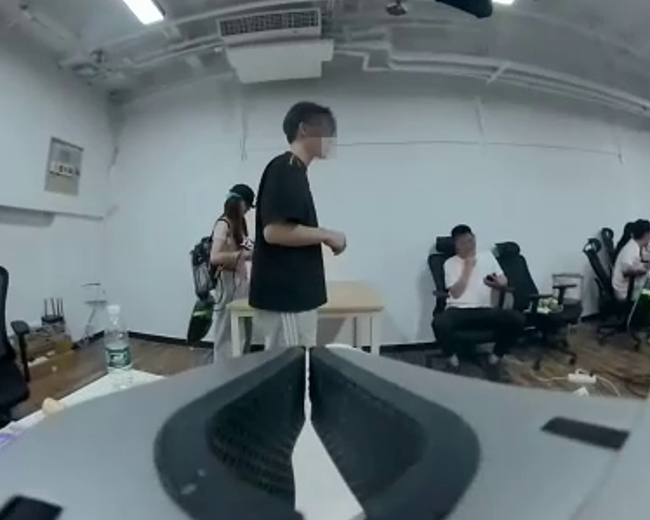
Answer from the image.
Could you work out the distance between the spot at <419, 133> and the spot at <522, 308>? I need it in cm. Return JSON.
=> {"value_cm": 202}
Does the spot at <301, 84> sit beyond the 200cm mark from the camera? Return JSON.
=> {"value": true}
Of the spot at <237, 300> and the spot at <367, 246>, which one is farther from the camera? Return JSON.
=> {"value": "spot at <367, 246>"}
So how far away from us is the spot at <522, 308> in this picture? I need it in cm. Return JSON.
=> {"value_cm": 223}
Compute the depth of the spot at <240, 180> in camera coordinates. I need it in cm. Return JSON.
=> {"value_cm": 252}
